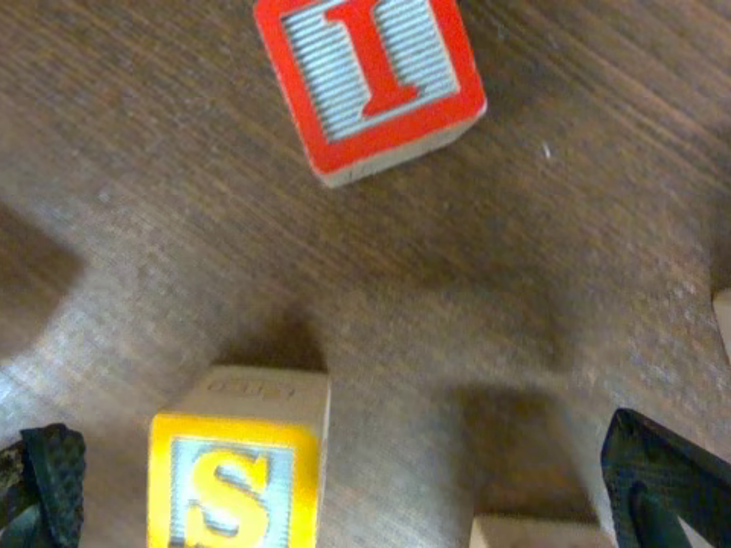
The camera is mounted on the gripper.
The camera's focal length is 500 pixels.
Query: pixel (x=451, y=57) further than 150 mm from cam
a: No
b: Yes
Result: a
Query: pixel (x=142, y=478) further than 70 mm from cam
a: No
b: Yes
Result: b
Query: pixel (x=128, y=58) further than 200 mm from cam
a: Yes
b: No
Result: b
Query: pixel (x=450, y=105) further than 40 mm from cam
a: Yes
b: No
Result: a
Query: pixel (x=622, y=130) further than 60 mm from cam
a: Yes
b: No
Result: a
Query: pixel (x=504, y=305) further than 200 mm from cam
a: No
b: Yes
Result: a
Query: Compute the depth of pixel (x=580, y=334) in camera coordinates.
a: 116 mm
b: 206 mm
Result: a
